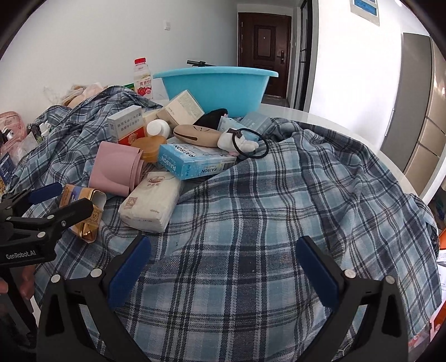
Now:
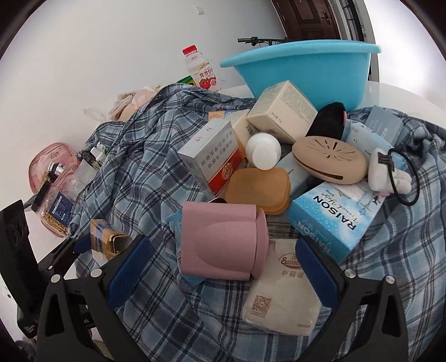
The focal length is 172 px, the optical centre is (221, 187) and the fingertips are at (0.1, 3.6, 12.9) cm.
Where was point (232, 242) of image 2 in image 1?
[121, 163]
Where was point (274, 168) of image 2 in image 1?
[158, 135]
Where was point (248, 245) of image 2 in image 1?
[128, 165]
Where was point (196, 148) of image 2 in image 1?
[116, 116]
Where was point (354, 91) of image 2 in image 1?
[244, 101]
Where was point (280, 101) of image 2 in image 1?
[176, 101]
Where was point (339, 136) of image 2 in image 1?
[214, 127]
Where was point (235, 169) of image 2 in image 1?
[137, 138]
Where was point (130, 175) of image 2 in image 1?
[67, 146]
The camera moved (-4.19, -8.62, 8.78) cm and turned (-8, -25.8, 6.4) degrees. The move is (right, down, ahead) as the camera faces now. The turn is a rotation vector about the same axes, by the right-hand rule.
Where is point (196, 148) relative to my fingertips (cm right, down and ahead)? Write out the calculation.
Match in image 1: (116, 116)
Lens distortion: too large to triangulate
Depth by eye ≈ 14.3 cm
Right of the camera = (x − centre x) × depth / focal length = (196 − 221) × 14.3 / 172 = -2.1 cm
Down from the camera = (y − centre y) × depth / focal length = (148 − 187) × 14.3 / 172 = -3.2 cm
Offset = (right, down, depth) − fingertips = (-2.1, -3.2, 14.3) − (0.1, 3.6, 12.9) = (-2.2, -6.8, 1.4) cm
Between the fingers? no
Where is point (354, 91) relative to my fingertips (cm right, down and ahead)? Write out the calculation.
Match in image 1: (244, 101)
Lens distortion: too large to triangulate
Depth by eye ≈ 15.8 cm
Right of the camera ≈ 18.7 cm
Down from the camera ≈ -13.5 cm
Offset = (right, down, depth) − fingertips = (18.7, -13.5, 15.8) − (0.1, 3.6, 12.9) = (18.6, -17.1, 2.9) cm
Between the fingers? no
